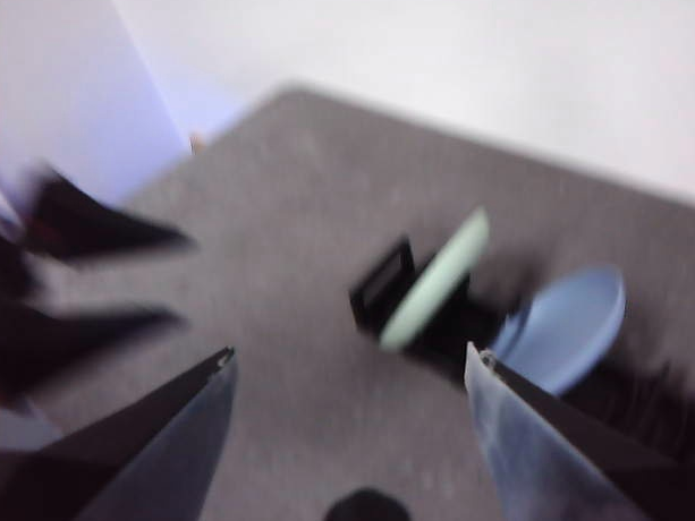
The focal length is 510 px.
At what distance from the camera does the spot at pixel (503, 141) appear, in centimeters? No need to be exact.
89 cm
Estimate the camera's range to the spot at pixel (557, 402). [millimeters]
101 mm
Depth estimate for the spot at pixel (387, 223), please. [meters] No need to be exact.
0.81 m
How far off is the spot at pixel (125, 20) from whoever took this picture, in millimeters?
1449 mm
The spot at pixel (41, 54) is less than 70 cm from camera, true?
no
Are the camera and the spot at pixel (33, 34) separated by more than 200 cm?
no
